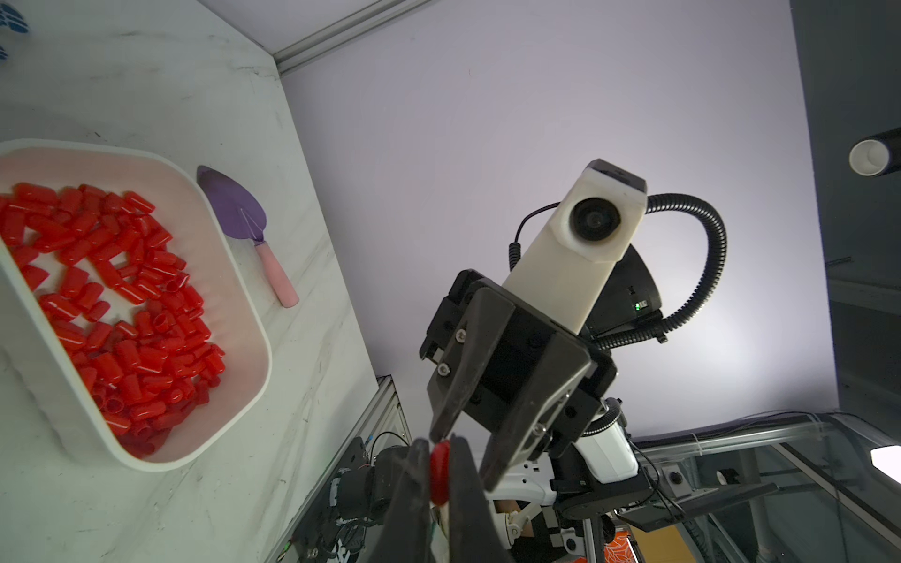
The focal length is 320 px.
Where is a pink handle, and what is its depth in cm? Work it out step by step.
Position in the image: (279, 282)
Edge pixels: (259, 244), (293, 306)
Apparent size = √((293 − 259)² + (306 − 244)²) = 71 px
Real size ≈ 10.0 cm
Distance = focal length × real size / apparent size = 320 × 10.0 / 71 = 45.1 cm
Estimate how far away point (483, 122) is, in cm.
67.0
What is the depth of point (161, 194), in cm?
32.6
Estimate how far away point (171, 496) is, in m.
0.294
